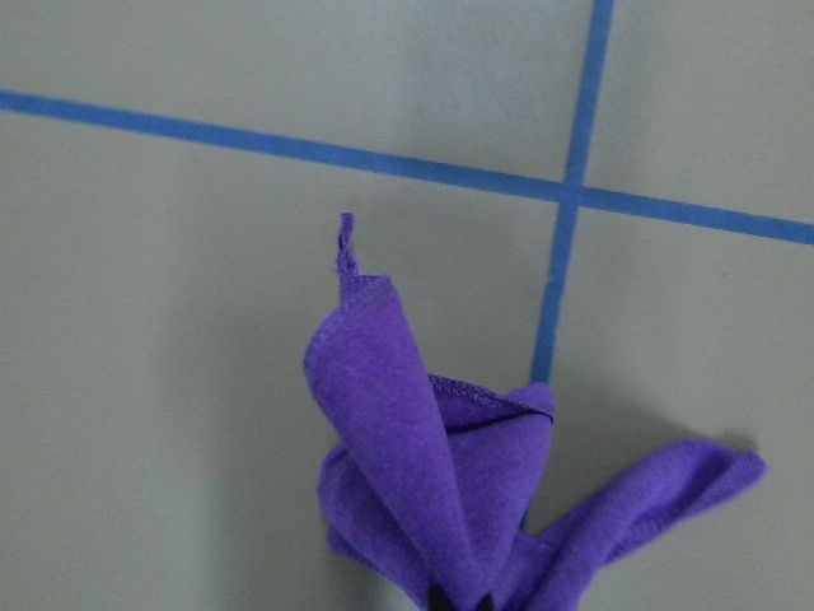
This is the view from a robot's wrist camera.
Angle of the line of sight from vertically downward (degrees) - 3 deg
